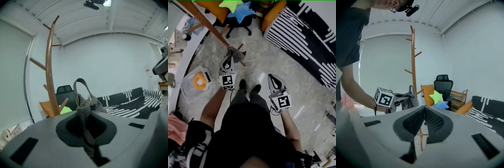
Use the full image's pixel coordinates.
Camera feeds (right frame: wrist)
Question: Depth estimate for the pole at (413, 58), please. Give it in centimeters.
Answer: 48.4 centimeters

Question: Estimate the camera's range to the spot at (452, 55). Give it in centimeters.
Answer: 126.0 centimeters

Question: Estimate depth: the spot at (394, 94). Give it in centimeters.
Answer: 30.8 centimeters

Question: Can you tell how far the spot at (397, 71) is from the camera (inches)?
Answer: 55.8 inches

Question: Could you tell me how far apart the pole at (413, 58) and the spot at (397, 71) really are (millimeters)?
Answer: 1123 millimeters

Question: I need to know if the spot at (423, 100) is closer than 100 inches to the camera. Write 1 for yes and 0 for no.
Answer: 1

